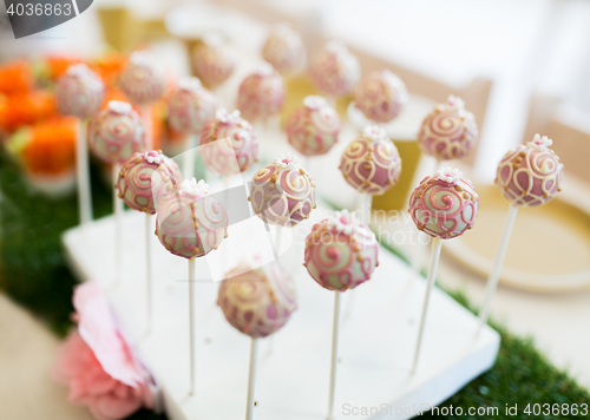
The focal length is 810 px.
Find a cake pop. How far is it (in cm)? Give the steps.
Pixel: (441, 220)
Edges: (413, 371), (451, 168)
Apparent size = √((451 − 413)² + (371 − 168)²) = 207 px
Actual size ≈ 11.0 cm
Depth = focal length × actual size ÷ apparent size = 810 × 11.0 ÷ 207 = 43.0 cm
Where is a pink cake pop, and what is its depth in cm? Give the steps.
Pixel: (341, 253)
Edges: (338, 290), (345, 210)
Apparent size = √((345 − 338)² + (290 − 210)²) = 80 px
Actual size ≈ 4.0 cm
Depth = focal length × actual size ÷ apparent size = 810 × 4.0 ÷ 80 = 40.5 cm
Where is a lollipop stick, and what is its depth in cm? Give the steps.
Pixel: (191, 322)
Edges: (191, 258), (191, 394)
Apparent size = 394 − 258 = 136 px
Actual size ≈ 7.7 cm
Depth = focal length × actual size ÷ apparent size = 810 × 7.7 ÷ 136 = 45.9 cm
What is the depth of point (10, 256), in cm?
62.6
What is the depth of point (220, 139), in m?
0.485
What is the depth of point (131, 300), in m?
0.557
